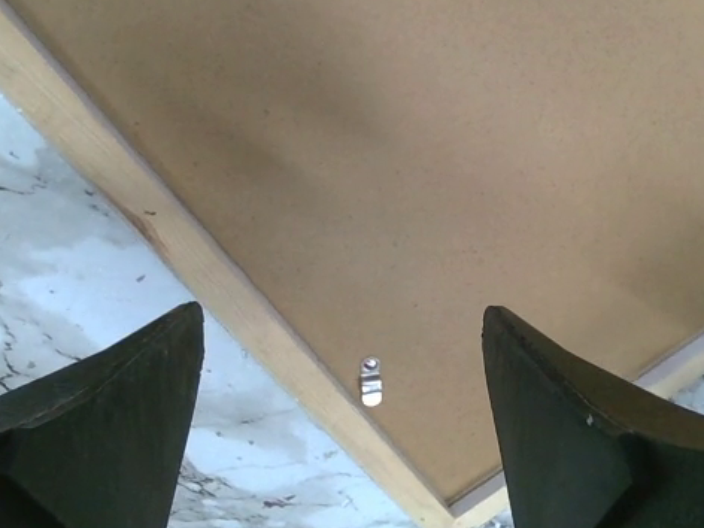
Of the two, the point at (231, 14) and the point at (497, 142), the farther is the point at (497, 142).
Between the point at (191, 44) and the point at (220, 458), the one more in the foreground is the point at (191, 44).
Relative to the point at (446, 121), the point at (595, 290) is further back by 4.8 centimetres.
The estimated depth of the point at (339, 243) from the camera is 21.1 centimetres.
